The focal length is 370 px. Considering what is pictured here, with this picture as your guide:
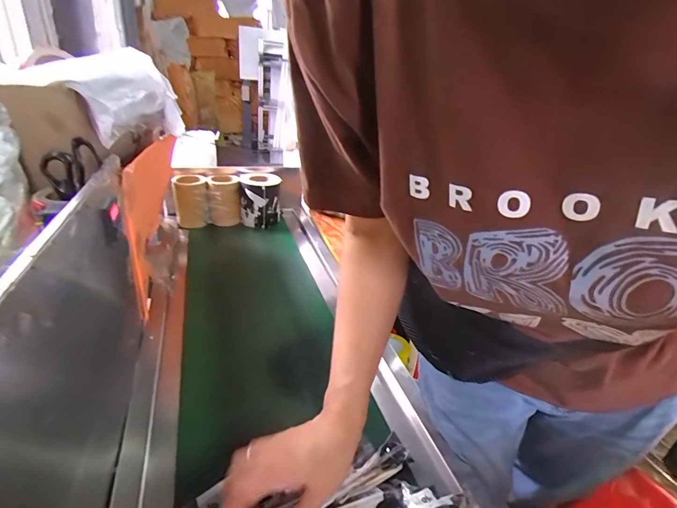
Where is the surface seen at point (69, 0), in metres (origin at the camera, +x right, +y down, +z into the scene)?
(-1.547, -1.453, 2.115)

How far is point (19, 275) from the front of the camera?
11.02 inches

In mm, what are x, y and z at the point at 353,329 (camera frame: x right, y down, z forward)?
(16, 80, 391)

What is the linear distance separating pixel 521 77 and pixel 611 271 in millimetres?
109

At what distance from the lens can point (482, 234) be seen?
0.22m

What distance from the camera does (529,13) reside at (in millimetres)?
157

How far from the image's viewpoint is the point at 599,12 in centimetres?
14.6

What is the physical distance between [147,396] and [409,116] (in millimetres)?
612

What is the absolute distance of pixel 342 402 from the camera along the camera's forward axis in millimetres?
374

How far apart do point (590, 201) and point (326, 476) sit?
1.016ft

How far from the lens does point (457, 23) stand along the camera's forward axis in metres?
0.18

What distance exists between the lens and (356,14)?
21.2cm

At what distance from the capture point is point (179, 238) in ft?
3.58

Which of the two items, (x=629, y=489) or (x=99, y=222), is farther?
(x=629, y=489)

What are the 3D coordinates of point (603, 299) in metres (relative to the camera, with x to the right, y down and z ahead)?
(0.148, 0.025, 0.205)

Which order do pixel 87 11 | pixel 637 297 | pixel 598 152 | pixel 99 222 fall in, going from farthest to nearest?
pixel 87 11, pixel 99 222, pixel 637 297, pixel 598 152

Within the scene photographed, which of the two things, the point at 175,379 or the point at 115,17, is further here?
the point at 115,17

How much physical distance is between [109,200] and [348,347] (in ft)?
1.27

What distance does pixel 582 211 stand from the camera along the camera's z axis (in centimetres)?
18.8

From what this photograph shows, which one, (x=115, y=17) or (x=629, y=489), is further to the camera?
(x=115, y=17)

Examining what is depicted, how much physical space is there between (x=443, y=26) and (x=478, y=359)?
0.31 metres

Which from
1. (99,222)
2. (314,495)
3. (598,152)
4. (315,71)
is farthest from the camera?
(99,222)

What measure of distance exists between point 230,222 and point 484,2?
1.08m
